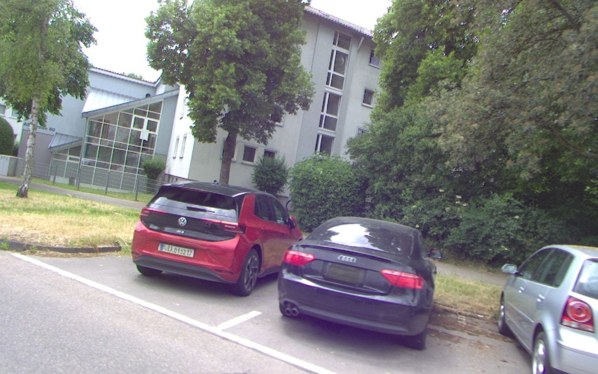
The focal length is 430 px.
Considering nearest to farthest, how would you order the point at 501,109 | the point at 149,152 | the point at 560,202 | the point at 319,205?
the point at 501,109
the point at 560,202
the point at 319,205
the point at 149,152

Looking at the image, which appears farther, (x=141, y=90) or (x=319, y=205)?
(x=141, y=90)

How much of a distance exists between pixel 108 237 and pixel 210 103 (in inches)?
403

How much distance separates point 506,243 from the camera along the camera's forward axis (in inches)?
505

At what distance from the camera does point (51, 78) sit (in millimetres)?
12850

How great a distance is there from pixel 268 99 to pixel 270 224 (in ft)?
49.7

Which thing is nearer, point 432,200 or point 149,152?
point 432,200

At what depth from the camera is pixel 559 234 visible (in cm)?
1262

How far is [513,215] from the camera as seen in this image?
45.1 ft

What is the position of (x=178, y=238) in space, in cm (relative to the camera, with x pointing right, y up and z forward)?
(-161, -66, 578)

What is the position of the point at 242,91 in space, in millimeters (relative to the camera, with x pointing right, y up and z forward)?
(-2396, 3929, 18534)

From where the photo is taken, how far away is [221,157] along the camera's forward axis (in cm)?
2498

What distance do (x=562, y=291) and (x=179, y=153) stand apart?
26.9 meters

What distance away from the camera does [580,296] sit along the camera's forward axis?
12.5 ft

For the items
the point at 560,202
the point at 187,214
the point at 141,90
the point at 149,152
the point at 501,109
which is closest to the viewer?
the point at 187,214

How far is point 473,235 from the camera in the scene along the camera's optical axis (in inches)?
526

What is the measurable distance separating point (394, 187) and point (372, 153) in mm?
1797

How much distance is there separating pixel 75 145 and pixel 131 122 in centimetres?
550

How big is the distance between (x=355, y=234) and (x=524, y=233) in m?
9.74

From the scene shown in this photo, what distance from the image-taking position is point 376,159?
15.9 meters

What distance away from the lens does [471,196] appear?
14460 mm

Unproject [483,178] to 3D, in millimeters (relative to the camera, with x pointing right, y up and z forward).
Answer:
(6177, 263, 14277)

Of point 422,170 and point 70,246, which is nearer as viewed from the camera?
point 70,246
